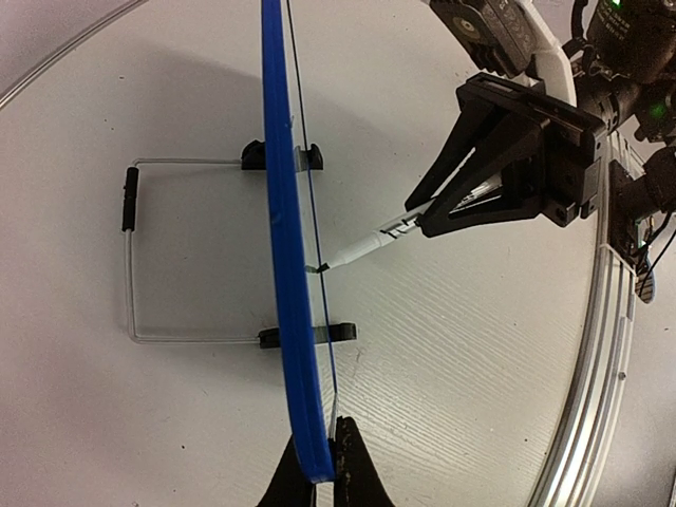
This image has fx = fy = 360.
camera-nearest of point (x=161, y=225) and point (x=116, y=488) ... Point (x=116, y=488)
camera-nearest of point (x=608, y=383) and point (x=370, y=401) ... Point (x=370, y=401)
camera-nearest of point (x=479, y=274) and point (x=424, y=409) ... Point (x=424, y=409)
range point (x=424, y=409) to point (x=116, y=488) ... 256 mm
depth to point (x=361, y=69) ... 403 mm
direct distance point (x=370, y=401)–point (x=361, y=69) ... 367 mm
